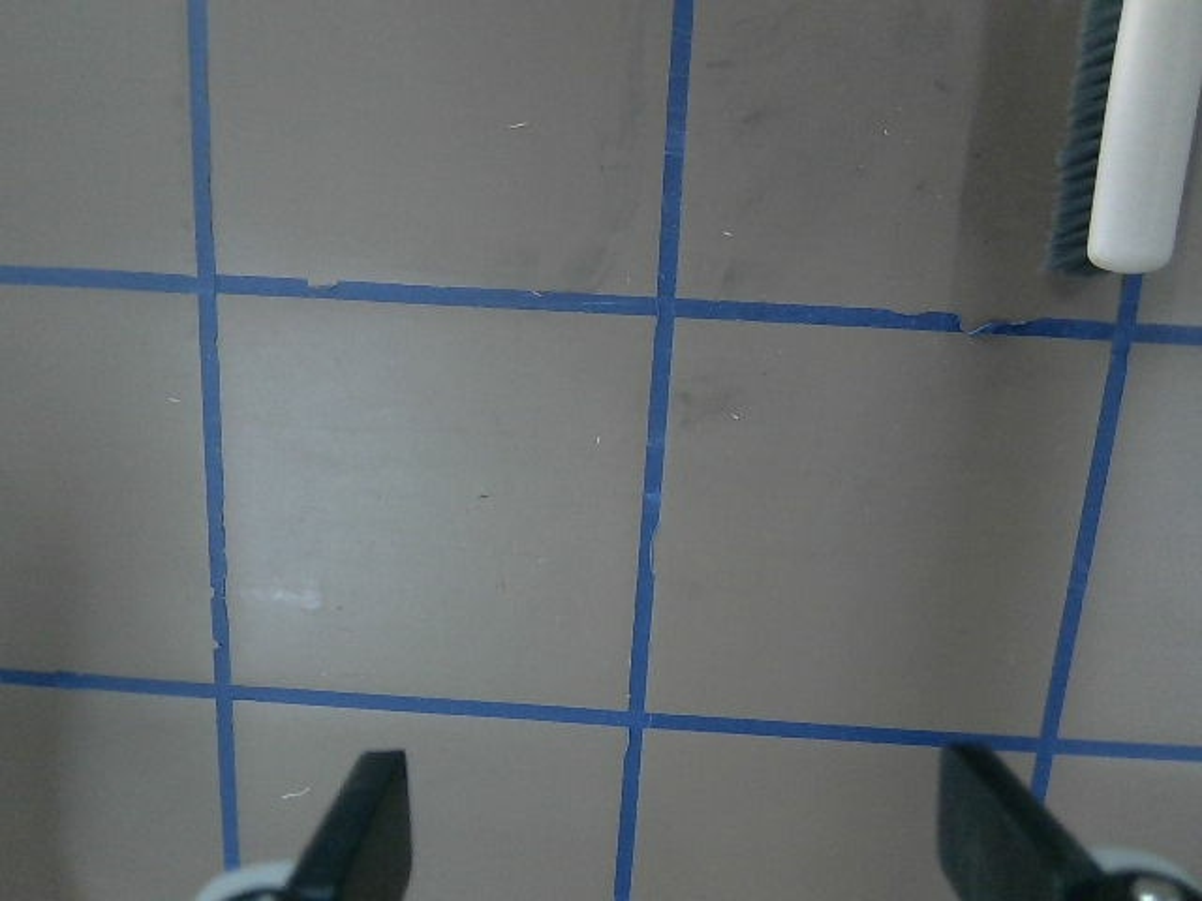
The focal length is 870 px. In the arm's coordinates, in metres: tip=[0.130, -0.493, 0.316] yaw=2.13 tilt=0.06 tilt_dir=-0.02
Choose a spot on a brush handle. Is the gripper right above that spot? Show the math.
Brush handle: at (1157, 51)
Where the gripper would land: (650, 469)
Error right in the image ≈ 0.218 m
Error up in the image ≈ 0.189 m
Image right, in the arm's axes = (cos(yaw), sin(yaw)) = (cos(2.13), sin(2.13)) = (-0.531, 0.848)
Image up, in the arm's axes = (-sin(yaw), cos(yaw)) = (-0.848, -0.531)
Move = error right × image right + error up × image up = 0.218 × (-0.531, 0.848) + 0.189 × (-0.848, -0.531) = (-0.276, 0.085) m
New position = tip + move = (0.130, -0.493) + (-0.276, 0.085) = (-0.146, -0.408) m
Distance to move = √((-0.276)² + 0.085²) = 0.289 m
Lined up (within 0.02 m)? 0.289 ≥ 0.02, so no
